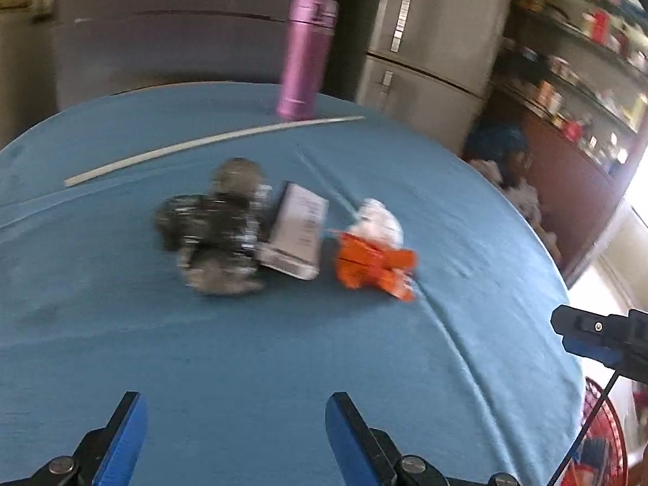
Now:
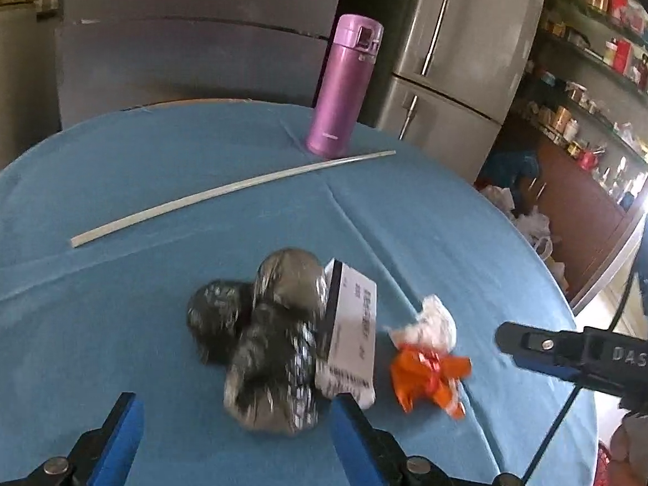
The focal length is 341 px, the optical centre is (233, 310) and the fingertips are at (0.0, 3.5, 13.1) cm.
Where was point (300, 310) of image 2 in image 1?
[242, 198]
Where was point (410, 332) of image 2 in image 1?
[352, 228]
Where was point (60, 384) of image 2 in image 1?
[49, 274]
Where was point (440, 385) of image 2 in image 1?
[385, 272]
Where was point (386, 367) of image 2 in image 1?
[333, 260]
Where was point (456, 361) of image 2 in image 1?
[400, 253]
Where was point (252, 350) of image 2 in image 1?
[199, 225]
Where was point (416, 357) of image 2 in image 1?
[357, 245]
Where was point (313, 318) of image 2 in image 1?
[255, 207]
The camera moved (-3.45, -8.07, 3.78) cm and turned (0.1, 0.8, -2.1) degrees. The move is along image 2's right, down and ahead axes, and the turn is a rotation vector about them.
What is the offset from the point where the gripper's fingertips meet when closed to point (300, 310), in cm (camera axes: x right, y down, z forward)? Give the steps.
Same point in image 1: (242, 198)
Lens distortion: small
Corrected for the turn = (242, 198) rotated by (-0.1, -0.8, 2.1) degrees = (241, 199)
Disparity in y = 199 − 310 = -111 px
Pixels from centre = 199 − 310 = -111 px
Depth = (focal length × move down − pixels from centre × move ahead) ÷ disparity = (341 × (-8.07) − (-111) × 3.78) ÷ (-111) = (-2751.87 − (-419.58)) ÷ (-111) = -2332.29 ÷ (-111) = 21.0 cm
Right of the camera = (x − centre x) × depth ÷ focal length = (300 − 233) × 21.0 ÷ 341 = 4.1 cm
Down from the camera = (y − centre y) × depth ÷ focal length = (310 − 310) × 21.0 ÷ 341 = 0.0 cm
From the fingertips = (right, down, depth) − fingertips = (4.1, 0.0, 21.0) − (0.0, 3.5, 13.1) = (4.1, -3.5, 7.9) cm
If I closed now, would that point be between the fingertips? no
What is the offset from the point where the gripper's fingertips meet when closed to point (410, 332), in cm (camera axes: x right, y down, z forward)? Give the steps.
Same point in image 1: (352, 228)
Lens distortion: too large to triangulate
Depth by eye ≈ 23.2 cm
Right of the camera ≈ 13.3 cm
Down from the camera ≈ 1.7 cm
From the fingertips = (right, down, depth) − fingertips = (13.3, 1.7, 23.2) − (0.0, 3.5, 13.1) = (13.3, -1.8, 10.1) cm
If I closed now, would that point be between the fingertips? no
